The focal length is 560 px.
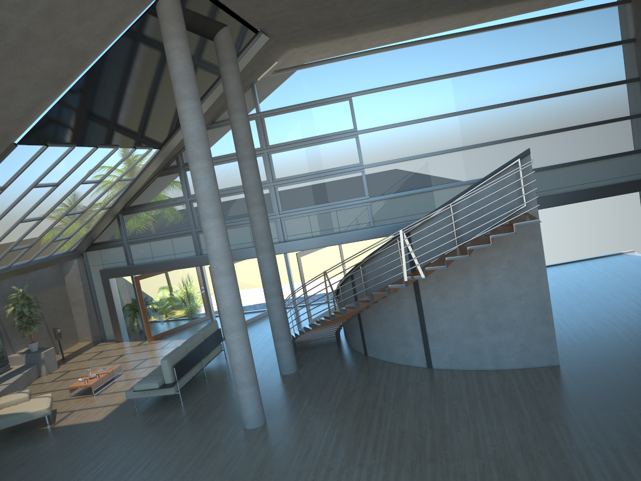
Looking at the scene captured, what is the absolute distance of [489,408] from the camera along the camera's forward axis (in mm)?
8230

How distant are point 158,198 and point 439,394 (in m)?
10.2

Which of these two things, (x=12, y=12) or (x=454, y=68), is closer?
(x=12, y=12)

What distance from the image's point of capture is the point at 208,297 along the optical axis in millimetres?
15818

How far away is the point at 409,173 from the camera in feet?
47.3

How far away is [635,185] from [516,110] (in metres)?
3.50

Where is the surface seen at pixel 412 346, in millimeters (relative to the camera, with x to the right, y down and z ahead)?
(1722, 1968, 10355)

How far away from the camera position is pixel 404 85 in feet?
46.2

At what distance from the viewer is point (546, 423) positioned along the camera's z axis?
24.6ft

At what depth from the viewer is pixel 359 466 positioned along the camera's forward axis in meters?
7.28

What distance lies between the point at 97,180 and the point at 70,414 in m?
5.20

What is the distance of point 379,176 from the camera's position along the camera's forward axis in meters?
14.5

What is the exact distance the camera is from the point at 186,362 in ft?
36.9

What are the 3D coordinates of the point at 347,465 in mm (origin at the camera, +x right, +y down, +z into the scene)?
(353, 2978, 7366)

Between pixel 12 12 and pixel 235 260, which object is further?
pixel 235 260

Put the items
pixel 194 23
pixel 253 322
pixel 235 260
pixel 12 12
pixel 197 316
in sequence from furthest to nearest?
pixel 197 316, pixel 253 322, pixel 235 260, pixel 194 23, pixel 12 12

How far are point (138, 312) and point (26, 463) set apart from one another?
849cm

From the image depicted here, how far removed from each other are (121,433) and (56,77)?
6.06 meters

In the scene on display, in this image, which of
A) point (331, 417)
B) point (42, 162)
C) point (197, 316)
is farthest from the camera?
point (197, 316)

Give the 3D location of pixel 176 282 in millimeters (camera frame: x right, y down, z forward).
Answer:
(-4422, 1295, 17012)

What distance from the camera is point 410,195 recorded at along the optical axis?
570 inches

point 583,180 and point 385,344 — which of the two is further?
point 583,180

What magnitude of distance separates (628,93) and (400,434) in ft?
36.5
